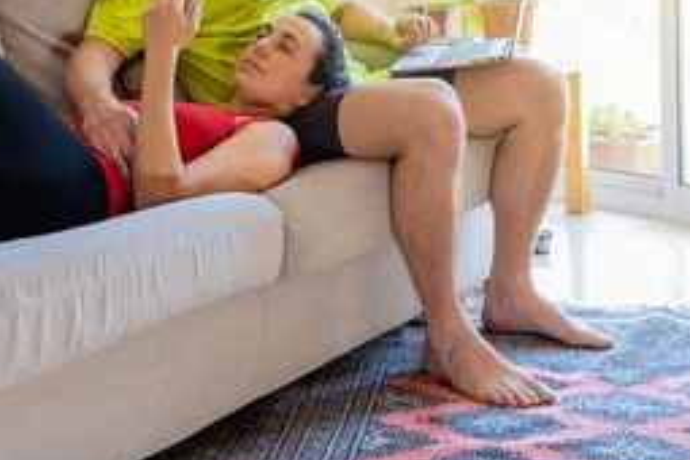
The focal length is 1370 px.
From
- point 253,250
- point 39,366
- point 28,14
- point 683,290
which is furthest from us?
point 683,290

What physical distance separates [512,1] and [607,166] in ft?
2.63

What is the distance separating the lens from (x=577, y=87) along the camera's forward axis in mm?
4008

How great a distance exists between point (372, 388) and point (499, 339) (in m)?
0.40

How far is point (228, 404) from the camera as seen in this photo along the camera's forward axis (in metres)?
2.19

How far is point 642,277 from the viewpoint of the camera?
3410 millimetres

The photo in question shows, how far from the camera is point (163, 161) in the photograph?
2.11 m

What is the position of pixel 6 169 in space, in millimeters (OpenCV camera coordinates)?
(-465, -83, 1855)

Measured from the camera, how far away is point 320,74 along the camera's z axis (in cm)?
249

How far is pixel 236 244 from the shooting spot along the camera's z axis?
2037mm

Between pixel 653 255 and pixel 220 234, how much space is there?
193 cm

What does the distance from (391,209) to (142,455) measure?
0.71m

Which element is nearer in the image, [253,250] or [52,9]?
[253,250]

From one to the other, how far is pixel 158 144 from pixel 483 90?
83 cm

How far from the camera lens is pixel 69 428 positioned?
184 centimetres

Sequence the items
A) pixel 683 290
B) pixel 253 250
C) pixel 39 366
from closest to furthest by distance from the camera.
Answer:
1. pixel 39 366
2. pixel 253 250
3. pixel 683 290

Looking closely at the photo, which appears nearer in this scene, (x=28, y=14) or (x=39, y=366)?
(x=39, y=366)

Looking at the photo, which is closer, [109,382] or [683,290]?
[109,382]

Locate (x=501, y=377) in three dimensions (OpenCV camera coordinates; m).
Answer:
(0.28, 0.26, 2.48)

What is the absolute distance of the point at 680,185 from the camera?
13.7 ft

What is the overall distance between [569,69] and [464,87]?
5.79ft

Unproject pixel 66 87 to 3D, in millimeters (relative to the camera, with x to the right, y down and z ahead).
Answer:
(-520, -264, 2511)

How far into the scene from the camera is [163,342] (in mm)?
2009
